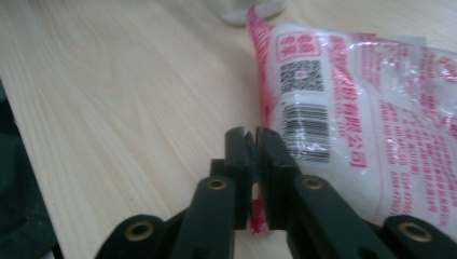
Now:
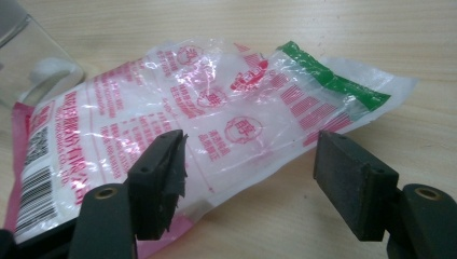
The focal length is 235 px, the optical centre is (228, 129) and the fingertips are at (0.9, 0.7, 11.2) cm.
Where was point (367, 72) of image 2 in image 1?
out of view
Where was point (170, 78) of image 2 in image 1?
[424, 82]
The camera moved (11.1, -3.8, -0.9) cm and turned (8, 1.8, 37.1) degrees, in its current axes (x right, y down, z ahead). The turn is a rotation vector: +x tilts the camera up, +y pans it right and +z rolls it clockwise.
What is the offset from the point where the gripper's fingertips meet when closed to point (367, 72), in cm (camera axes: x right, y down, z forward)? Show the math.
In image 1: out of view, so can't triangulate
Depth: about 12.1 cm
Right of the camera = (x - centre x) * depth / focal length = (367 - 228) * 12.1 / 235 = 7.2 cm
Down from the camera = (y - centre y) * depth / focal length = (72 - 129) * 12.1 / 235 = -2.9 cm
Offset = (right, down, depth) - fingertips = (7.2, -2.9, 12.1) - (0.9, 0.7, 11.2) = (6.3, -3.6, 0.9) cm
Between the fingers? no
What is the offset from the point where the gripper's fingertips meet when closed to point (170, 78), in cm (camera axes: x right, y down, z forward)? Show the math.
In image 1: (424, 82)
Lens distortion: small
With the camera's turn undone = (424, 82) rotated by (-8, -1.8, -37.1) degrees = (350, 16)
Disparity in x = 350 - 170 = 180 px
Pixels from centre = 350 - 228 = 122 px
Depth = (focal length * move right - pixels from centre * move ahead) / disparity = (235 * 11.1 - 122 * (-0.9)) / 180 = (2608.5 - (-109.8)) / 180 = 2718.3 / 180 = 15.1 cm
Right of the camera = (x - centre x) * depth / focal length = (170 - 228) * 15.1 / 235 = -3.7 cm
Down from the camera = (y - centre y) * depth / focal length = (78 - 129) * 15.1 / 235 = -3.3 cm
Offset = (right, down, depth) - fingertips = (-3.7, -3.3, 15.1) - (0.9, 0.7, 11.2) = (-4.6, -4.0, 3.9) cm
Between the fingers? no
